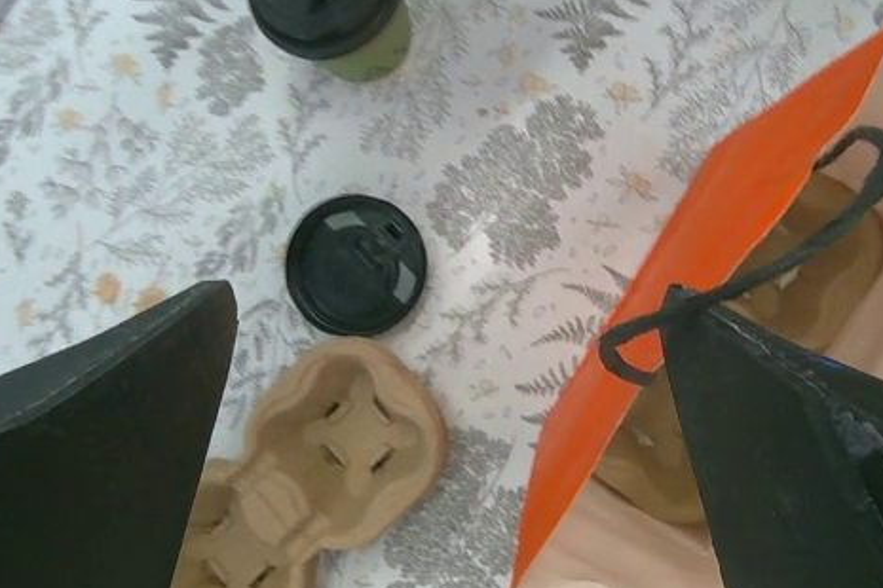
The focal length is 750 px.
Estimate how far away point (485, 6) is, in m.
0.516
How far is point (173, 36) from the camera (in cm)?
54.9
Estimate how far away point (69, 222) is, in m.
0.543
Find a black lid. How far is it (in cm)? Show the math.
Location: (357, 253)
Edge pixels: (285, 265), (426, 265)
Size in pixels = 426 - 285 = 141 px
True size ~ 9.2 cm
Depth = focal length * true size / size in pixels = 750 * 9.2 / 141 = 48.9 cm
